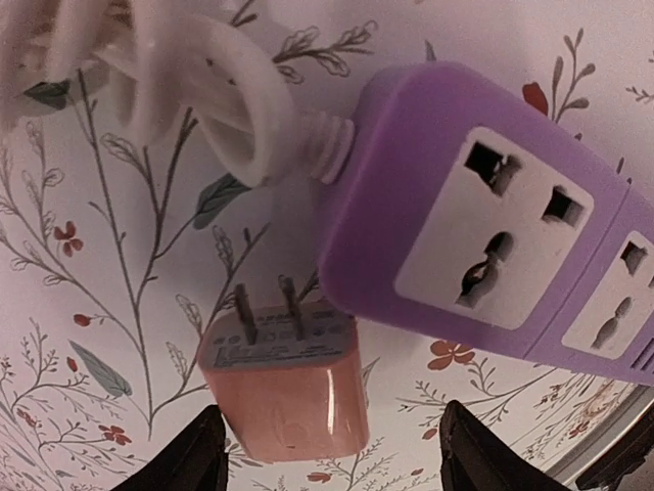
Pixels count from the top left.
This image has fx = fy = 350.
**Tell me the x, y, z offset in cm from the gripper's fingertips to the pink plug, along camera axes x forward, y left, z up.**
[-1.2, 1.2, 1.5]

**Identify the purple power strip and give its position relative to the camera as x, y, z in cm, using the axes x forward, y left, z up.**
[5.9, -2.7, 0.1]

